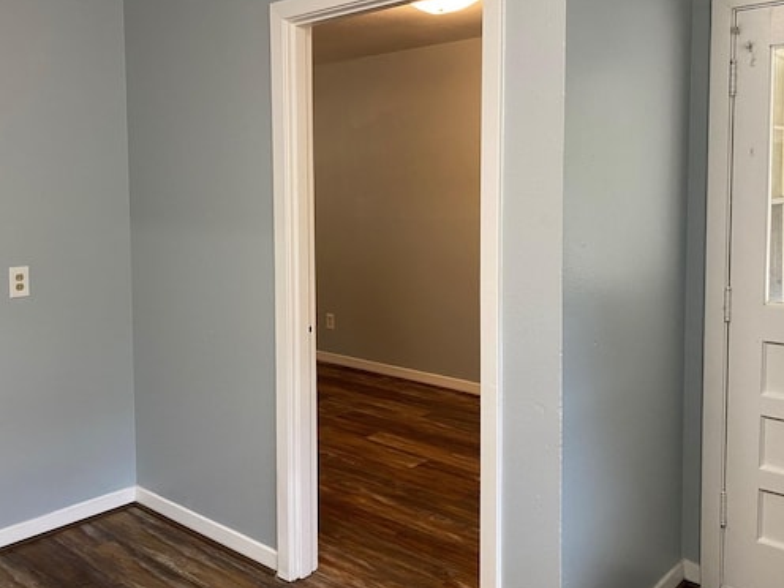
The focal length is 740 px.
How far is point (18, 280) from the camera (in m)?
2.949
